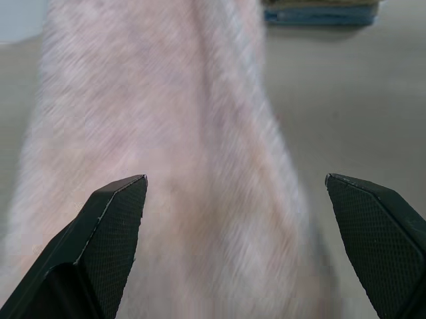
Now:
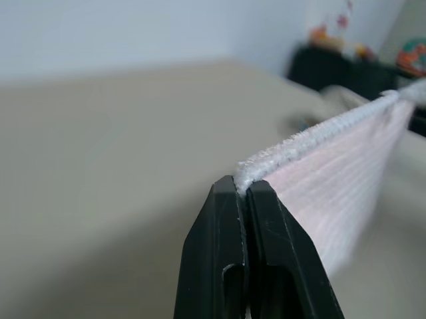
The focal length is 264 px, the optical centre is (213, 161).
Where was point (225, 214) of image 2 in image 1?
on the gripper
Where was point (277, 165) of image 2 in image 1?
moved
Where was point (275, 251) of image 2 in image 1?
on the gripper
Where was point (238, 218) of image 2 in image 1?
on the gripper
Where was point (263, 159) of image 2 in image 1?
moved
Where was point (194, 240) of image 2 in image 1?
on the gripper
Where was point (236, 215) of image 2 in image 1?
on the gripper
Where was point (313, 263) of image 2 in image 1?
on the gripper
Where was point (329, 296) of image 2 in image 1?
on the gripper
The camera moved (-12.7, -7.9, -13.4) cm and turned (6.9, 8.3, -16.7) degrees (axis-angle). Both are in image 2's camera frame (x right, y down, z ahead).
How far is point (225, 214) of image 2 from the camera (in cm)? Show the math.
In image 1: it moves with the camera, so can't triangulate
Depth by eye ≈ 7.0 cm
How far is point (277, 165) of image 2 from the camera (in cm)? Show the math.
In image 1: it moved, so can't triangulate
Depth by eye ≈ 9.9 cm
